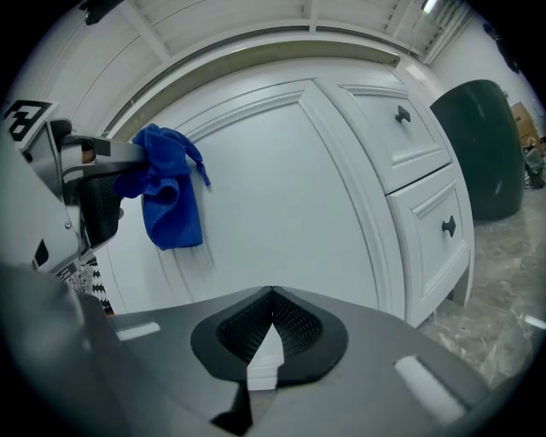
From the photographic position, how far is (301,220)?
0.471 feet

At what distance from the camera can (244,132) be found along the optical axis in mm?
153

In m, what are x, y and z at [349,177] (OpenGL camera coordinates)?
(0.094, 0.055, -0.139)

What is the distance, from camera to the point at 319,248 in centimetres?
14.1

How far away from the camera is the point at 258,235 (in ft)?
0.480

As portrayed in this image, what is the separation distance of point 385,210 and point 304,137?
0.458 feet

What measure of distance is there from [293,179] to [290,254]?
0.087 meters

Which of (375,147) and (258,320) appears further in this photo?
(375,147)

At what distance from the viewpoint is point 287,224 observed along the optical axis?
145mm

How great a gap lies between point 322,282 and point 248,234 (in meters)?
0.105

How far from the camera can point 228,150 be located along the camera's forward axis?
6.05 inches

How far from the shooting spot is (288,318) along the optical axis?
7.9 cm

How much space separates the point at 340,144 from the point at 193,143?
0.683 ft

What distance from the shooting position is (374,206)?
135 mm

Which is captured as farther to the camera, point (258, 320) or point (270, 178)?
point (270, 178)

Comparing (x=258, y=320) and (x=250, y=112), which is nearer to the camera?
(x=258, y=320)

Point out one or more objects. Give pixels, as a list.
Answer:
- single blue cloth [168, 201]

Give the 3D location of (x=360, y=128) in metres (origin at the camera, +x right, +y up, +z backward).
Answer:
(0.124, 0.132, -0.138)
